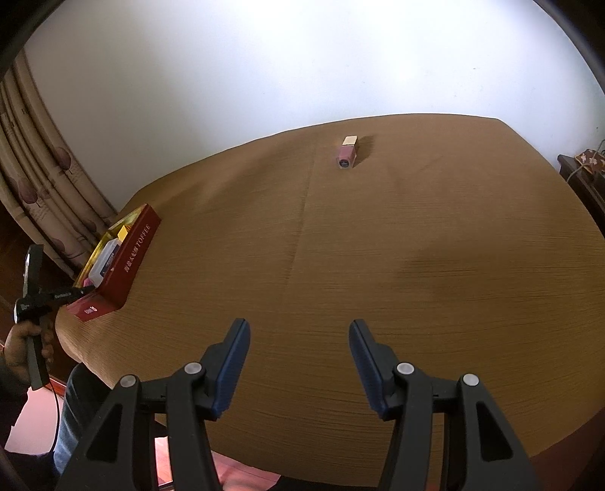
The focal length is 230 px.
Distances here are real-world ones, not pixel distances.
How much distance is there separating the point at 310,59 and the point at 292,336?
1.684 feet

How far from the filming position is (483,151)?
0.25 metres

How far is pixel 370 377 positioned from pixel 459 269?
14.6 cm

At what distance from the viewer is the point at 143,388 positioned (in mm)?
61

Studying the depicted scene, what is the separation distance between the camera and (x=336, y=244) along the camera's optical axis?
0.23 m

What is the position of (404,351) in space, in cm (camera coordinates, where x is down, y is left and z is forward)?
(6.6, -7.3, 14.4)

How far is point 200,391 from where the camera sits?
6.6 centimetres

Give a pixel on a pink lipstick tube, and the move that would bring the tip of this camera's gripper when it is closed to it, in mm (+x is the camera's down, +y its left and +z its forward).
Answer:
[347,153], offset (-191, -65, 183)

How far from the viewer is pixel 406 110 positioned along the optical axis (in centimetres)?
40.0

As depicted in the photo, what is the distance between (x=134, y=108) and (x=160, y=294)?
630 millimetres

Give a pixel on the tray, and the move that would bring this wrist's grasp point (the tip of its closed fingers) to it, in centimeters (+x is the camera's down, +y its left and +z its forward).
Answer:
[129,257], offset (-3.8, 30.0, 19.1)

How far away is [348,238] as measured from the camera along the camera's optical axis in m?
0.23

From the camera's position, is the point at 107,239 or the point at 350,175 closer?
the point at 350,175

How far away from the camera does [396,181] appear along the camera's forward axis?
0.27m

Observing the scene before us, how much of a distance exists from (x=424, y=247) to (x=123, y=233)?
52.5cm

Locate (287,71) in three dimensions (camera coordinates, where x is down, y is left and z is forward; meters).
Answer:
(-0.407, 0.032, 0.383)

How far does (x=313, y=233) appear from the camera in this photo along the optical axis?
0.820 ft

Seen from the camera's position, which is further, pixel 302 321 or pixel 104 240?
pixel 104 240

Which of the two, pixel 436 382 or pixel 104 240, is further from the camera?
pixel 104 240

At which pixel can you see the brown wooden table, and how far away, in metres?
[378,246], 0.211 metres
